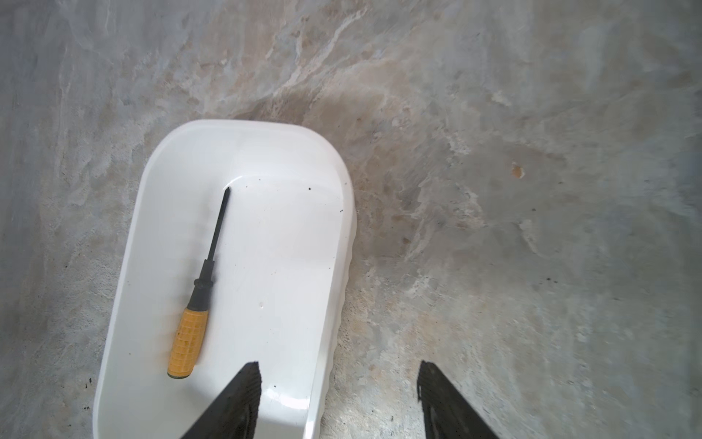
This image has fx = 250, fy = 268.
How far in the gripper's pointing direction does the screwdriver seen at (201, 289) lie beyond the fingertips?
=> roughly 111 millimeters
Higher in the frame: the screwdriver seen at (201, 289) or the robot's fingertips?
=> the screwdriver seen at (201, 289)
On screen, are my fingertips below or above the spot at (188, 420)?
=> above
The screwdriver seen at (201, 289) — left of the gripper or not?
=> yes
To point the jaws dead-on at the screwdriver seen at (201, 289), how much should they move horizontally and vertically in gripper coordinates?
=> left by 120 millimeters, down by 53 millimeters
